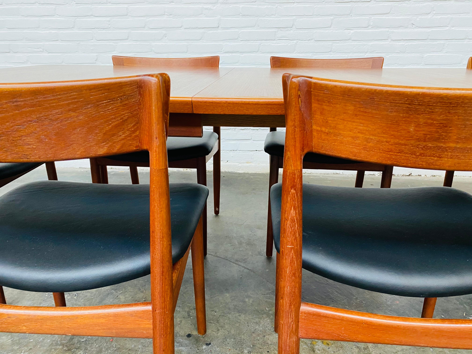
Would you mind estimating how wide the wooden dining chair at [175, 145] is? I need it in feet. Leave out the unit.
1.7
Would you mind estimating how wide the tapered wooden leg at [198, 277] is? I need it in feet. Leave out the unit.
0.1
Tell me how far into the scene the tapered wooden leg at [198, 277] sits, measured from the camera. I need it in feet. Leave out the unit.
4.2
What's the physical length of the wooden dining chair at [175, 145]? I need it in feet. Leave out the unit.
2.6
